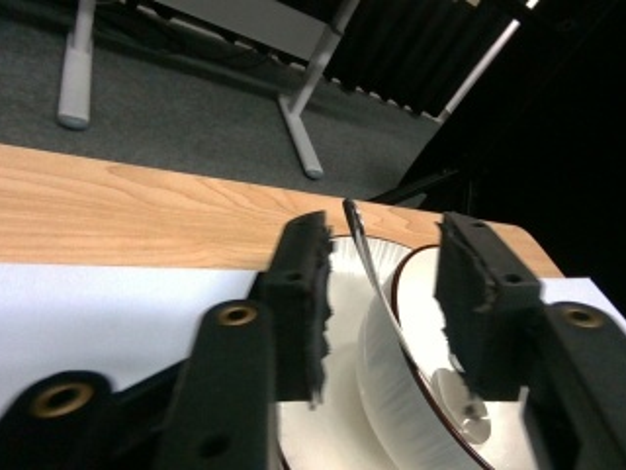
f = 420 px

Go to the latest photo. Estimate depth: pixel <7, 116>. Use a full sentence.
The depth of pixel <7, 116> is 110cm.
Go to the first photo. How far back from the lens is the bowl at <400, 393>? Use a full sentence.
The camera is separated from the bowl at <400, 393> by 14cm.
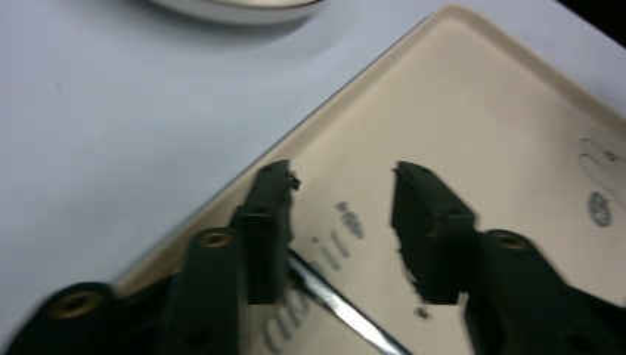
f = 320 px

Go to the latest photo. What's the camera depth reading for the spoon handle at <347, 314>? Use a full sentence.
From the lens, the spoon handle at <347, 314> is about 13cm away.
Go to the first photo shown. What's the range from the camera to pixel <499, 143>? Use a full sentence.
In camera coordinates, pixel <499, 143> has a depth of 130cm.
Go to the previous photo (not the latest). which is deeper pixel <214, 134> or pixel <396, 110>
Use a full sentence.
Between pixel <214, 134> and pixel <396, 110>, the object deeper in the scene is pixel <396, 110>.
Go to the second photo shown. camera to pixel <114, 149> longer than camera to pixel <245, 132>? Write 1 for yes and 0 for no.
0
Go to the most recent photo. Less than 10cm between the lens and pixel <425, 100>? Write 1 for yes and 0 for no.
0
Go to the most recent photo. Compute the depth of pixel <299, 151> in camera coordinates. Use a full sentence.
The depth at pixel <299, 151> is 16cm.
